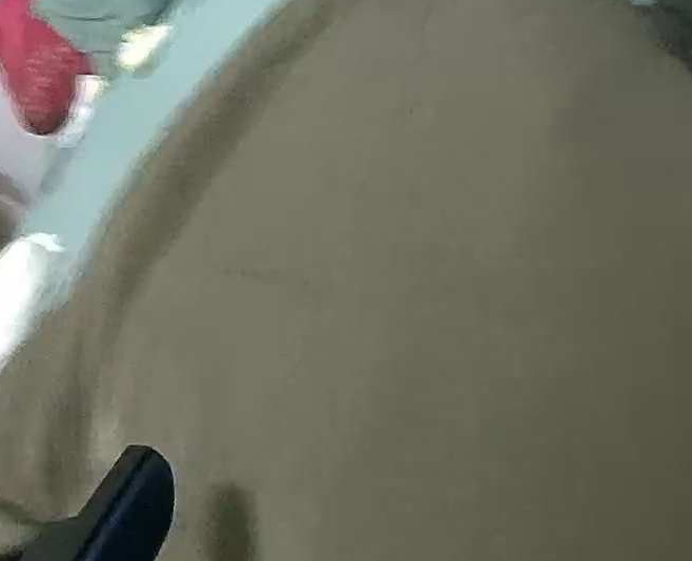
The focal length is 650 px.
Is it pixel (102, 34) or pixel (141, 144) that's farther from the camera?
The more distant is pixel (102, 34).
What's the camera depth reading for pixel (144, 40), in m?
Looks like 1.00 meters.
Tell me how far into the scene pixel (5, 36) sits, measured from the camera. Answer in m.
Looks like 1.53 meters.
